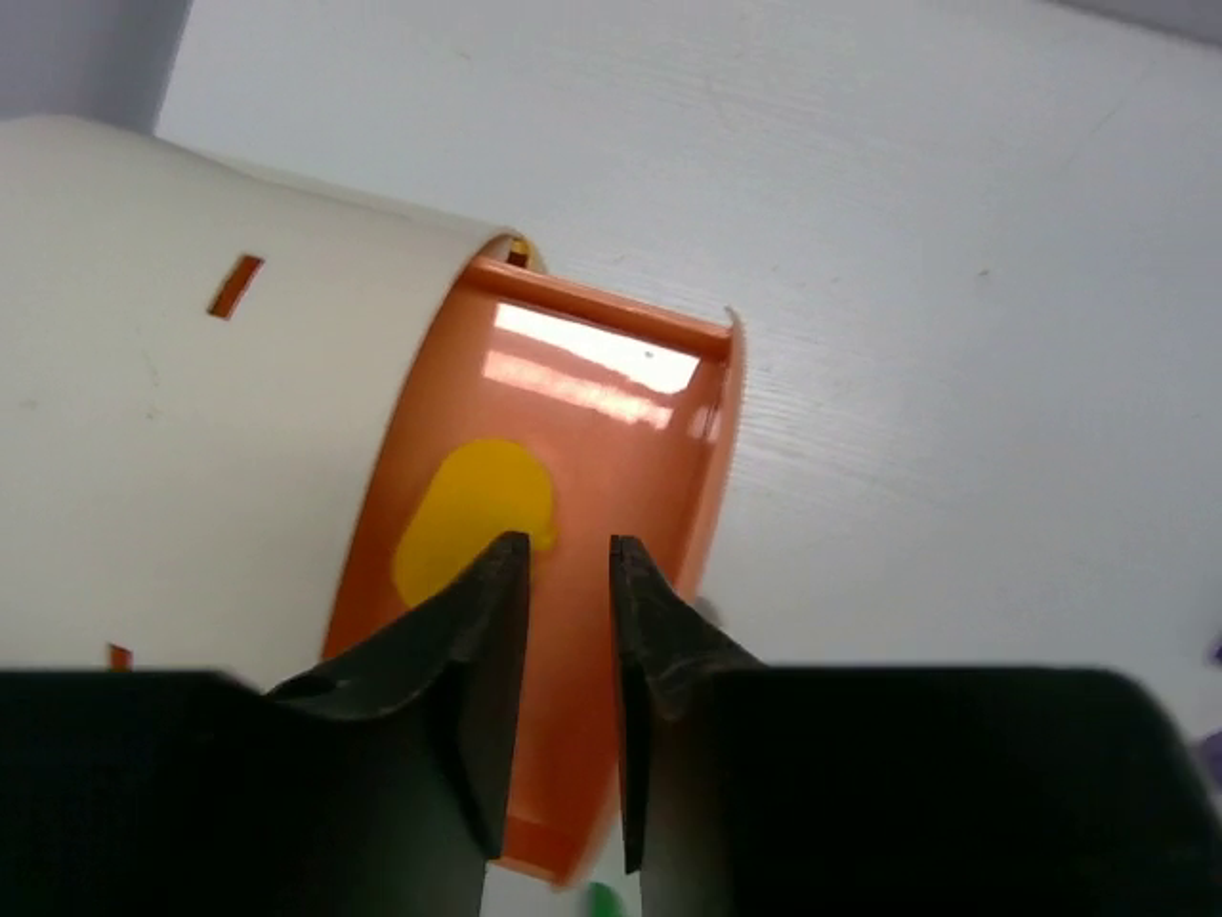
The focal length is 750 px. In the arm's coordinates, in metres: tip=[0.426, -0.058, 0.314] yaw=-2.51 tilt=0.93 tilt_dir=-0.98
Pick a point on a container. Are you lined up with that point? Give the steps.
Container: pixel (191, 440)
Where the gripper would land if lowered straight down: (568, 529)
Gap right in the picture ≈ -0.099 m
Gap up in the picture ≈ 0.025 m
Picture right, in the arm's axes = (cos(yaw), sin(yaw)) = (cos(-2.51), sin(-2.51)) = (-0.807, -0.590)
Picture up, in the arm's axes = (-sin(yaw), cos(yaw)) = (0.590, -0.807)
Move = gap right * picture right + gap up * picture up = -0.099 * (-0.807, -0.590) + 0.025 * (0.590, -0.807) = (0.095, 0.038) m
Target = tip + move = (0.426, -0.058) + (0.095, 0.038) = (0.521, -0.020) m
Length of the move = sqrt(0.095^2 + 0.038^2) = 0.102 m
Lined up (within 0.02 m)? 0.102 >= 0.02, so no
